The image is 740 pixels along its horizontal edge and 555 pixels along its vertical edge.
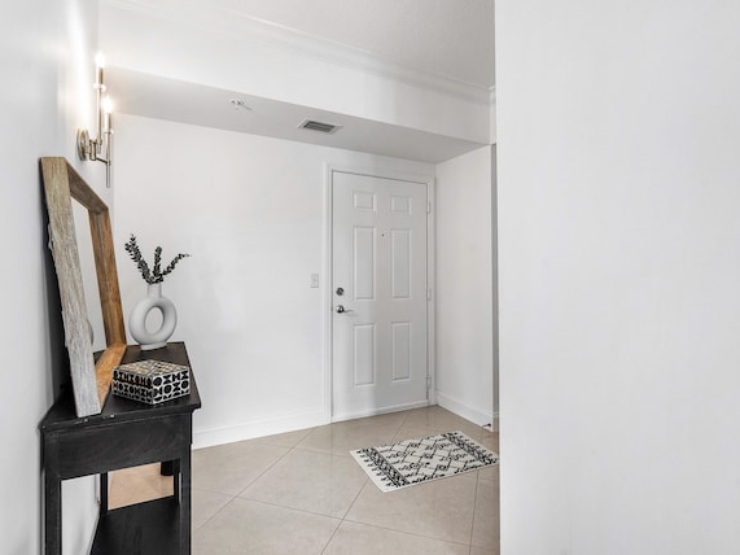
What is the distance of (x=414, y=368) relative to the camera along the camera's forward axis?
3760 millimetres

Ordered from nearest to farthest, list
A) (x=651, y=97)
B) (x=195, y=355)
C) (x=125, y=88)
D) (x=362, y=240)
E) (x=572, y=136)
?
(x=651, y=97) → (x=572, y=136) → (x=125, y=88) → (x=195, y=355) → (x=362, y=240)

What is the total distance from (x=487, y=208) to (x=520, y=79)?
1.93 meters

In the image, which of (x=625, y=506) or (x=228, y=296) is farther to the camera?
(x=228, y=296)

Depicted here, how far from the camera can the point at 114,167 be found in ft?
8.82

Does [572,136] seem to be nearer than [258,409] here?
Yes

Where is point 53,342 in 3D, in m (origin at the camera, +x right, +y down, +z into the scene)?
(-0.85, 0.18, 1.16)

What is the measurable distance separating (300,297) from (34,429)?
2.29 m

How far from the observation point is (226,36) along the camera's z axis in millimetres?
2382

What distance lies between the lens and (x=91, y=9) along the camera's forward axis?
190cm

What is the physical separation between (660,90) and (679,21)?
16 centimetres

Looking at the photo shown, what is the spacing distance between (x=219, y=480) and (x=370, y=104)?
2.49 meters

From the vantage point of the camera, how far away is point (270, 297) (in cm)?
316

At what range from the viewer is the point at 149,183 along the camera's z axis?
2.78 meters

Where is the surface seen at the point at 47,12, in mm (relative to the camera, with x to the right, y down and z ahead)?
(-865, -711, 1153)

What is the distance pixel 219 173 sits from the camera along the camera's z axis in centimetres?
298

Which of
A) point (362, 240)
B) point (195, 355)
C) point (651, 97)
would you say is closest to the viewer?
point (651, 97)

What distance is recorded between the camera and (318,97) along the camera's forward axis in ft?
8.59

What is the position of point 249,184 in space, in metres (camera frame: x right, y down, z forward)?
(-0.87, -0.67, 3.08)

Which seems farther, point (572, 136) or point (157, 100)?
point (157, 100)

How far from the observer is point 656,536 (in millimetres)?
1061

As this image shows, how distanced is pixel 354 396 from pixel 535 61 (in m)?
2.78

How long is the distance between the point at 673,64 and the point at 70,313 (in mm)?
1617
